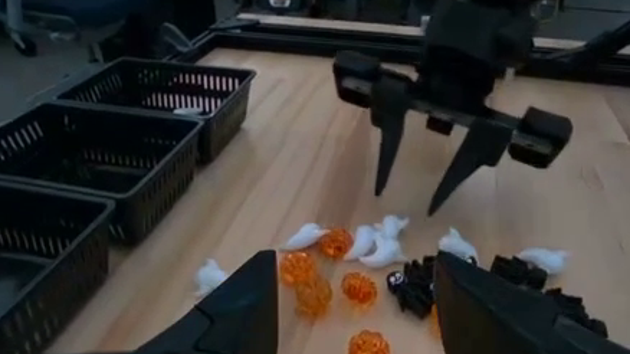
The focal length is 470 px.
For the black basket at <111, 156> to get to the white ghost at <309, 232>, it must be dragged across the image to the right.
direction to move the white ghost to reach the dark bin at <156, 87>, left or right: left
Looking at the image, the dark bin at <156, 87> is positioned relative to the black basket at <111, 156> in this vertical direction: up.
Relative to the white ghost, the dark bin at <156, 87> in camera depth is farther.
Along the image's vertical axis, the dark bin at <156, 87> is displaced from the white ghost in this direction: up.
